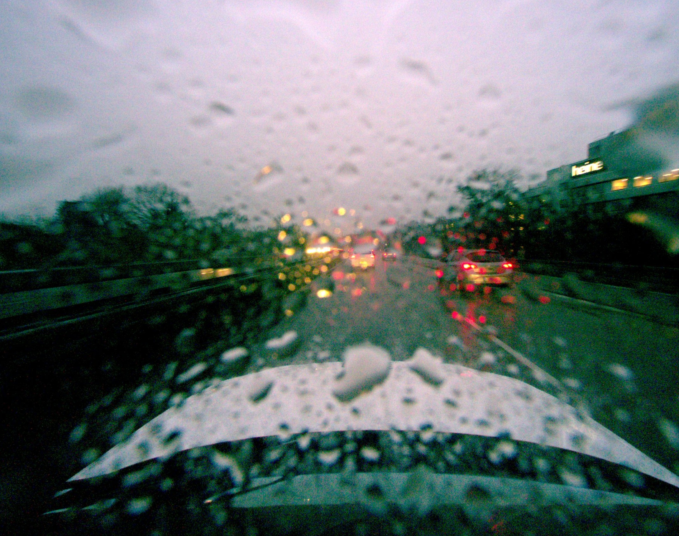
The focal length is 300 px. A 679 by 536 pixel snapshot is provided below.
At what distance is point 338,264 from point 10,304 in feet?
57.9

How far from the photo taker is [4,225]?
44180 millimetres

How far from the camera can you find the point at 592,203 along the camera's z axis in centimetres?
4629

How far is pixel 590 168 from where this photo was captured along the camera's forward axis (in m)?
52.5

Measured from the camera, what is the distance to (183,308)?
5008 millimetres

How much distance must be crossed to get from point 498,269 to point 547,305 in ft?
5.53

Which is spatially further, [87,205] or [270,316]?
[87,205]

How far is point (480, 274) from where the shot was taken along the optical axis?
347 inches

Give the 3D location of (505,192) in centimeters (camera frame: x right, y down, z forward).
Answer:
(1508, -673, 2591)

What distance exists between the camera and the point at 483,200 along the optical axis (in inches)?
1054

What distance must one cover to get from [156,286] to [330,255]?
2726cm

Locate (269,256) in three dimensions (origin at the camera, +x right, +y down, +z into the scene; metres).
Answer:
(-2.24, -0.38, 9.99)

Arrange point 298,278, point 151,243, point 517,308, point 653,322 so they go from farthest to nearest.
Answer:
point 151,243, point 298,278, point 517,308, point 653,322

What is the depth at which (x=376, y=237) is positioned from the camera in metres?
20.1

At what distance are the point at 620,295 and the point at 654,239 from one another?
1238 inches

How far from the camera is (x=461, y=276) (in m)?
9.01

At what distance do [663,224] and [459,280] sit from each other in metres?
40.2

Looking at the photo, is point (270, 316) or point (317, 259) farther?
point (317, 259)

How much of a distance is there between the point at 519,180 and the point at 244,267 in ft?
89.6

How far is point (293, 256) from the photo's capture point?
13.5 metres

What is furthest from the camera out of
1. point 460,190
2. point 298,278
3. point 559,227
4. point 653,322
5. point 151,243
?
point 559,227

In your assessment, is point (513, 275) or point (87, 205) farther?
point (87, 205)

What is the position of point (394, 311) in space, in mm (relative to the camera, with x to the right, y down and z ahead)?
(1325, 1018, 7227)
